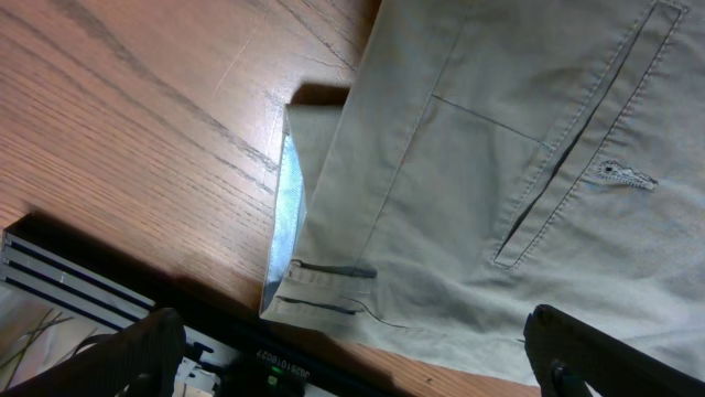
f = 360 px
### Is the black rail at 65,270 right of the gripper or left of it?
left

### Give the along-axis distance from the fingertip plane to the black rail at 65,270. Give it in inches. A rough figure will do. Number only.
5

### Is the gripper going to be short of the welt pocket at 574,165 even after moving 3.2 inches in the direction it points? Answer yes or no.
Yes

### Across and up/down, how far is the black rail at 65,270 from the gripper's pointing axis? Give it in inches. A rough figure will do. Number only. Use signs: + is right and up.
[-8, -3]

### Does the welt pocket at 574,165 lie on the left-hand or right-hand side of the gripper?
right

